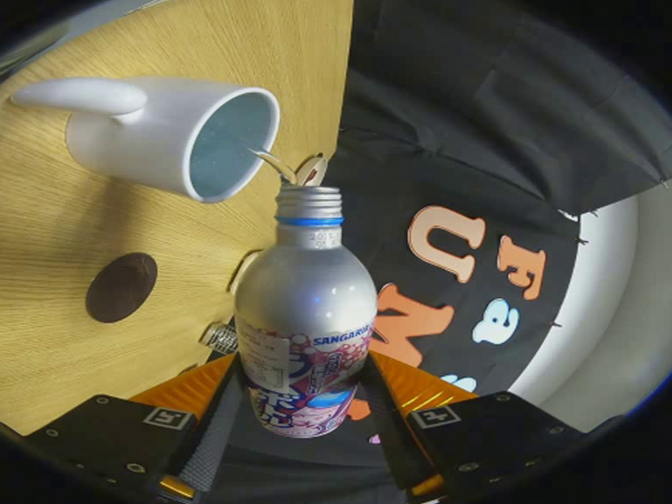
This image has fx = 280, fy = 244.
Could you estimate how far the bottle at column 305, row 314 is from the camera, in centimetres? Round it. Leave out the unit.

10

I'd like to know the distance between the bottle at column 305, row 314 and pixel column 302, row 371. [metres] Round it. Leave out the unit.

0.03

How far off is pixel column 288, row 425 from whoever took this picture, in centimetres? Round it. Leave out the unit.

13

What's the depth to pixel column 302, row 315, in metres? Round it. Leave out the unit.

0.10

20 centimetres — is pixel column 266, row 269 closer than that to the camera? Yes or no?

Yes.

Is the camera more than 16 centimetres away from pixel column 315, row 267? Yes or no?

No.

